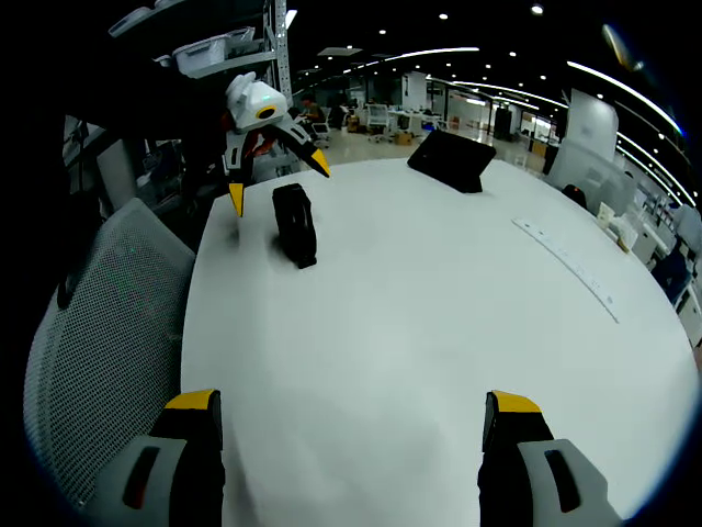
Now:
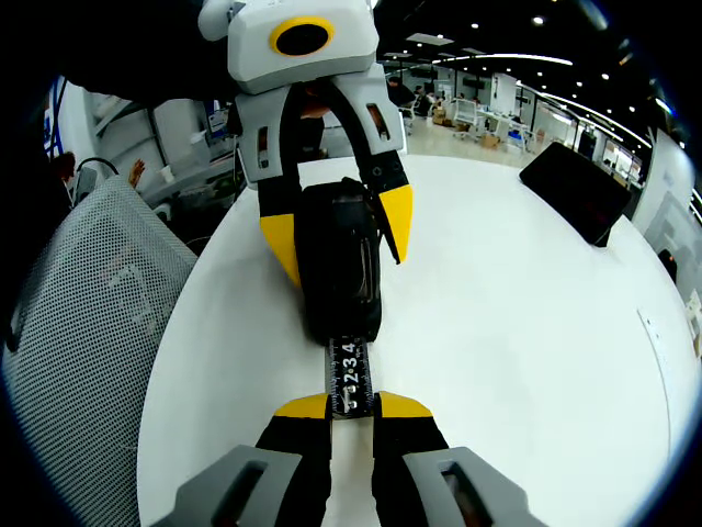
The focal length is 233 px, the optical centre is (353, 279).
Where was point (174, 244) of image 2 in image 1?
[179, 246]
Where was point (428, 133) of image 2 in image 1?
[344, 142]
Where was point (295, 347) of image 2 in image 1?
[280, 269]
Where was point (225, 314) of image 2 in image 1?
[233, 270]
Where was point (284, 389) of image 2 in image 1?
[280, 286]
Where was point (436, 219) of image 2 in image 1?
[345, 201]
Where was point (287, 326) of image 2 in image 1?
[273, 263]
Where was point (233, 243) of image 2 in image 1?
[220, 240]
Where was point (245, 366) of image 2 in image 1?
[254, 285]
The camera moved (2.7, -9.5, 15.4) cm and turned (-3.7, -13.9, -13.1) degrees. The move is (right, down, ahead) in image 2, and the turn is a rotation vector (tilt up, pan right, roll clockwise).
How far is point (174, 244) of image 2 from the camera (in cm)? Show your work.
Match in image 1: (179, 246)
Lens distortion: too large to triangulate
Estimated depth ≈ 22.8 cm
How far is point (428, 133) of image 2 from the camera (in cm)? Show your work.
Match in image 1: (344, 142)
Lens distortion: too large to triangulate
Estimated depth ≈ 326.8 cm
